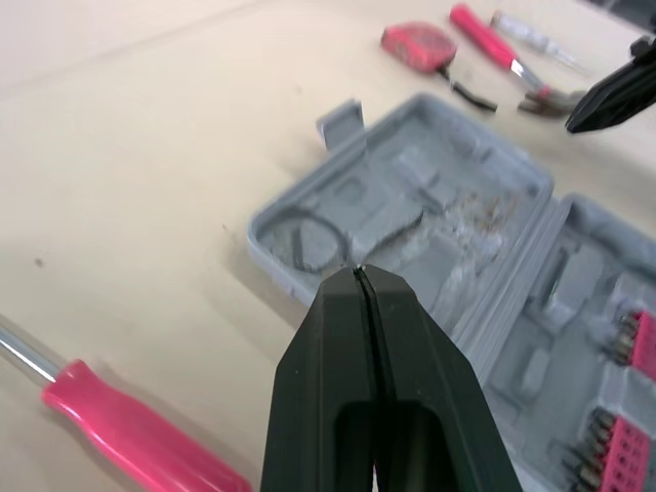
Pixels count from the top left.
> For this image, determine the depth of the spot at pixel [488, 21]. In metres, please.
0.467 m.
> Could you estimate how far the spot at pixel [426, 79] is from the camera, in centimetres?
36.0 cm.
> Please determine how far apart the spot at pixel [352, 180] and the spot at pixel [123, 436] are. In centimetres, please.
17.7 cm.
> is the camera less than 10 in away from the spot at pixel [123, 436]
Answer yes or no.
Yes.
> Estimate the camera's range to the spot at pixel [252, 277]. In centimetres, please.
21.2 cm.
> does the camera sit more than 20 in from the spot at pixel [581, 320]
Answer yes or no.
No.
